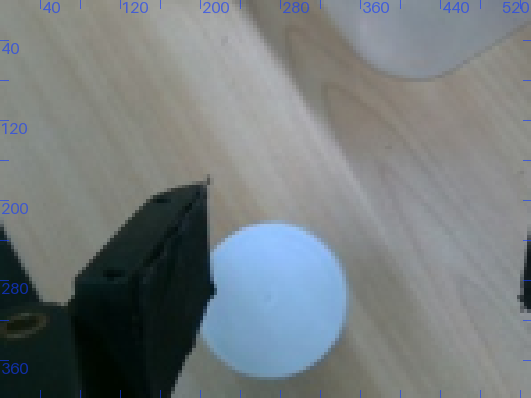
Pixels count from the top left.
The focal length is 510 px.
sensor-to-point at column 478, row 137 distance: 18 cm
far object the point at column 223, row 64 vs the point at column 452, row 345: the point at column 223, row 64
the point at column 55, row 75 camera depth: 21 cm
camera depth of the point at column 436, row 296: 18 cm
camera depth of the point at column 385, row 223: 18 cm
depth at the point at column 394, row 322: 18 cm
